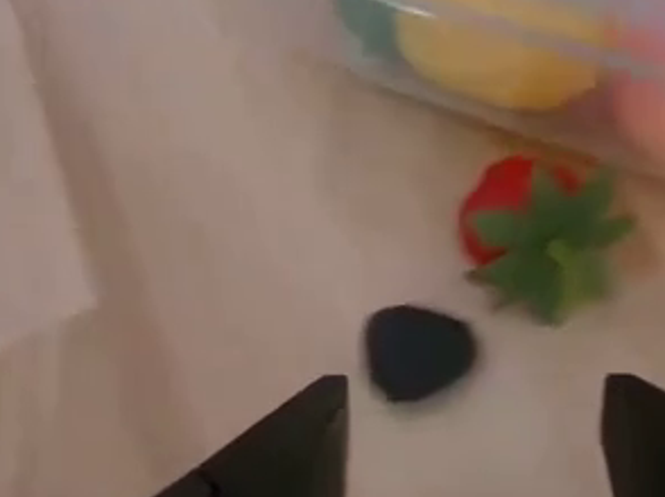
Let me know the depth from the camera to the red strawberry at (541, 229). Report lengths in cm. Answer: 17.5
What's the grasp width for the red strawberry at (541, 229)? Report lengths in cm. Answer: 3.6
